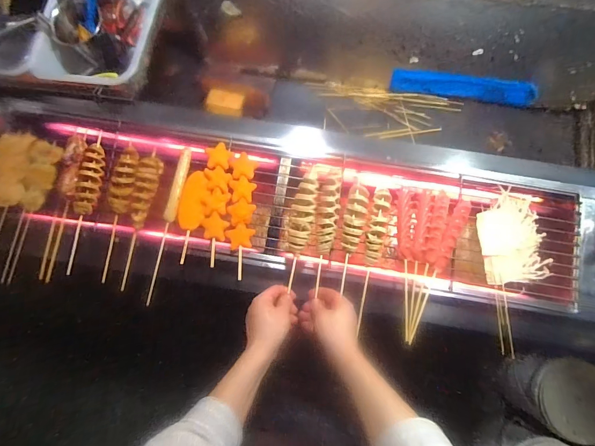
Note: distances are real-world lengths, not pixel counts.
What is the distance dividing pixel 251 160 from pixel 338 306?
32.3 cm

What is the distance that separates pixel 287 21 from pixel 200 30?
25.0cm

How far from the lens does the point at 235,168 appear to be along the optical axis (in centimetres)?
66.5

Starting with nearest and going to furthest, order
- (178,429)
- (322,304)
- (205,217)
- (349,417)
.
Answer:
(178,429), (349,417), (322,304), (205,217)

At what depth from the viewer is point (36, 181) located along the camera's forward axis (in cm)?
67.5

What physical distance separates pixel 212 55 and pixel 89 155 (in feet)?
1.493

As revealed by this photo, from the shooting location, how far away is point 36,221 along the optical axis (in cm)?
65.0

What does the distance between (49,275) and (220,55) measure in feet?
2.236

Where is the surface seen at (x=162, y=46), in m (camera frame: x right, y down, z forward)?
(-0.371, -0.482, 0.905)

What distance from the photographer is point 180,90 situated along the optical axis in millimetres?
962

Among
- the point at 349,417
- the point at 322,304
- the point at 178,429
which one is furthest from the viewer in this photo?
the point at 322,304

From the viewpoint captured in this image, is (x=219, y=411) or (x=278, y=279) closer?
(x=219, y=411)

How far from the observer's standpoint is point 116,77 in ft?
2.234

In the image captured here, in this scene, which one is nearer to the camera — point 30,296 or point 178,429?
point 178,429

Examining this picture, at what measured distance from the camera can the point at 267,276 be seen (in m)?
0.664

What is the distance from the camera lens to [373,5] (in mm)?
769

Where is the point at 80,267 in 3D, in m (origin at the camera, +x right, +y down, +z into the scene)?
(-0.437, 0.089, 0.660)

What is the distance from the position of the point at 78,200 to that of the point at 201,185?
248 mm

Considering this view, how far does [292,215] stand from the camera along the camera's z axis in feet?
2.202

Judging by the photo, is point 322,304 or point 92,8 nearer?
point 322,304

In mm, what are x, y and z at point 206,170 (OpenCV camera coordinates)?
(-182, -105, 665)

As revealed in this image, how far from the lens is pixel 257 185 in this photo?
66.4 centimetres

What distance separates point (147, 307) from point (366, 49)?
0.769 meters
